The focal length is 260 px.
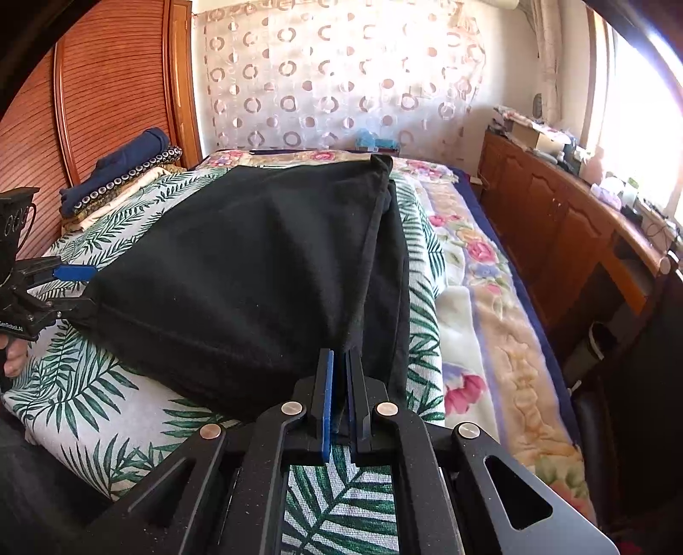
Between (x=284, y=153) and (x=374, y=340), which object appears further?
(x=284, y=153)

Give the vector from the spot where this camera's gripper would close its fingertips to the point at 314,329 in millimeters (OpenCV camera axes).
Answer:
(-14, -17, 5)

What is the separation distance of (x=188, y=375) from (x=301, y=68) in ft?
7.12

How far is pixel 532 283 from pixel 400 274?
1.33m

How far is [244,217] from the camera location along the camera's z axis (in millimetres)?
212

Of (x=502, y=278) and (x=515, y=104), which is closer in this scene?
(x=502, y=278)

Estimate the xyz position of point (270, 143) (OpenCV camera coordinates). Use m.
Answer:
(-0.574, -1.226, 1.899)

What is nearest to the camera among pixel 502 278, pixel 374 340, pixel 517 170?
pixel 374 340

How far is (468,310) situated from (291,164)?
1.08m

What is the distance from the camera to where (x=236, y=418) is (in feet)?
0.39

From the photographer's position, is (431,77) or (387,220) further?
(431,77)

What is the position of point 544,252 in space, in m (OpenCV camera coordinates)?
(0.994, -0.189, 0.993)

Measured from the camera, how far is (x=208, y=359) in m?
0.12

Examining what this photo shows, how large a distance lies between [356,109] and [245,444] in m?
2.13

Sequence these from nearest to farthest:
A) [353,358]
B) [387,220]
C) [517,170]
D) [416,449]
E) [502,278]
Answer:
[416,449] → [353,358] → [387,220] → [502,278] → [517,170]

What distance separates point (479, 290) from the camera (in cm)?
53.6

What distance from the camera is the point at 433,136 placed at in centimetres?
166.0

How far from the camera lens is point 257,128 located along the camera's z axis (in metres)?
1.81

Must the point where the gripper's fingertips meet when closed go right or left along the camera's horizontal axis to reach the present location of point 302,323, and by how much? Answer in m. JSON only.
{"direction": "left", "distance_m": 0.021}

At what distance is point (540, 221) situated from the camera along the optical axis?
1.02 meters

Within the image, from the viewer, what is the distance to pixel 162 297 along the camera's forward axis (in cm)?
14.4

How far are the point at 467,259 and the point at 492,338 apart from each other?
10.16 inches

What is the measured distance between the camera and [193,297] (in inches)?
5.68

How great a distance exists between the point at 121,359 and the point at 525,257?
1.58 meters

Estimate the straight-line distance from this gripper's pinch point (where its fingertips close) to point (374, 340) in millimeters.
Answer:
21

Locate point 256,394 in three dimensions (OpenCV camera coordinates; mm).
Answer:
(-41, 51, 119)

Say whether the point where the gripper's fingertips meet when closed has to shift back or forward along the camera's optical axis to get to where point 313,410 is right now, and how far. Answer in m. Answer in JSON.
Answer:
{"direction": "back", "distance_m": 0.055}
